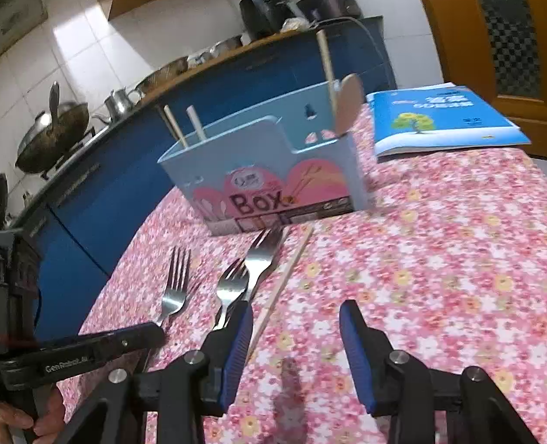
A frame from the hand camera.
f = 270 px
Query: Work out how far the spot at (387, 64) is from the spot at (124, 89). Measure in centimeters. Round it.
Result: 129 cm
Query: Work out how far the spot at (177, 303) is from the spot at (499, 241). Measure in centimeters. Round it.
Result: 27 cm
Query: Work out how far the spot at (507, 151) is from the spot at (489, 252). Measure in centimeters. Round it.
Result: 16 cm
Query: So how far away from us is the spot at (489, 252) in this picture? Measure in centimeters. Round it.
Result: 14 cm
Query: Range to the spot at (499, 241)? Measure in centimeters. Round it.
Result: 14 cm
Query: I'm trying to tell which is farther from the camera, the spot at (177, 303) or the spot at (69, 191).
Result: The spot at (69, 191)
